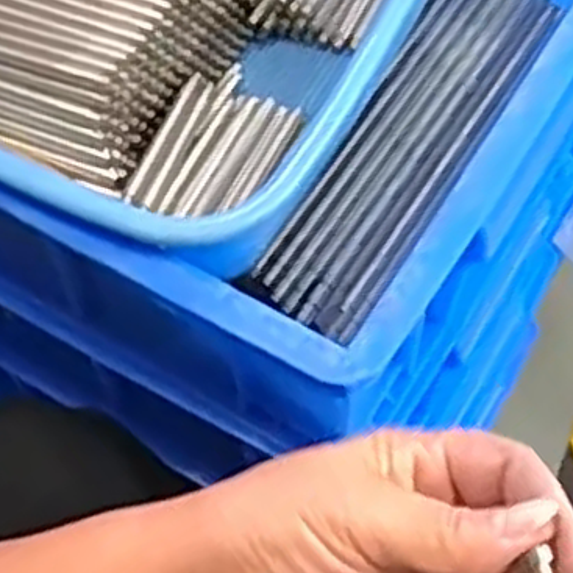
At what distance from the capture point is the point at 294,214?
47.6 cm

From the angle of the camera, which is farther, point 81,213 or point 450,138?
point 450,138

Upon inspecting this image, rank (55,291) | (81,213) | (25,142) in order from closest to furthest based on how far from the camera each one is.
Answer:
(81,213) < (25,142) < (55,291)

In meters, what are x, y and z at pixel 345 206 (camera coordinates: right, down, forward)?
(0.027, -0.037, 0.481)

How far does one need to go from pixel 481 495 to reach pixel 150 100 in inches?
9.58

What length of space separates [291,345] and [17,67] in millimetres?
180

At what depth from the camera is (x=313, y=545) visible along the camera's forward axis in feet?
1.01

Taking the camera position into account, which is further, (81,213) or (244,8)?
(244,8)

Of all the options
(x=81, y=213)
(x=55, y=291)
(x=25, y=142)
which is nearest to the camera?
(x=81, y=213)

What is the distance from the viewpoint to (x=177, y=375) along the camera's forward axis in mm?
477

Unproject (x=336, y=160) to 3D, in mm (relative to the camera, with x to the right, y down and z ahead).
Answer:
(23, -59, 490)

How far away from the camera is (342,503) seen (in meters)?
0.31

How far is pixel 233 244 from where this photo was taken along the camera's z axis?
460 millimetres

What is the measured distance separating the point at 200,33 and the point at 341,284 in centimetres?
14.2

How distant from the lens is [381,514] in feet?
1.01

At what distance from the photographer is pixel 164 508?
1.105ft

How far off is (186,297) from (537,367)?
56.9 centimetres

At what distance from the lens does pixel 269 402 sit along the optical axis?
0.45 meters

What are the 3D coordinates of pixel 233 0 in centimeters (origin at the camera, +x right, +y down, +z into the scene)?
(-2.6, -14.1, 51.4)

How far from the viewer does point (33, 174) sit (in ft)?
1.32

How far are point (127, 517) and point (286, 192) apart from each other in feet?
0.61

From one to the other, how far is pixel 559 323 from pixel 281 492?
0.65 m
